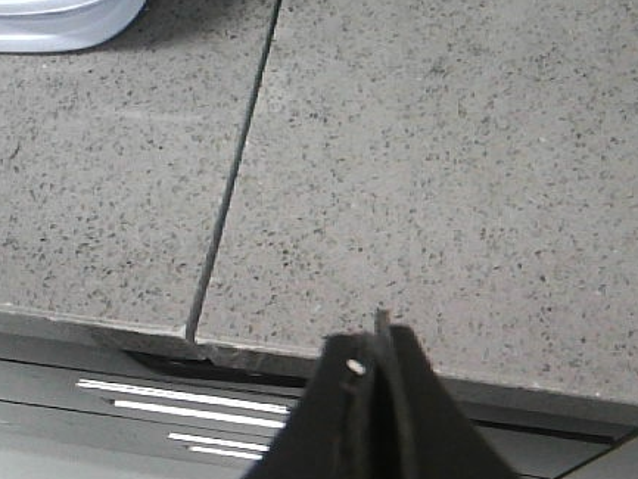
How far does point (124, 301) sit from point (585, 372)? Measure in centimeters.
18.5
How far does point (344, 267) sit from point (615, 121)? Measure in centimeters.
13.9
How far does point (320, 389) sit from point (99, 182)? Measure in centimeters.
25.8
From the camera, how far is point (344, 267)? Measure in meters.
0.303
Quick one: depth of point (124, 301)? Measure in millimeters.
305
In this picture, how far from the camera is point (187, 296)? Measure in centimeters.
30.4
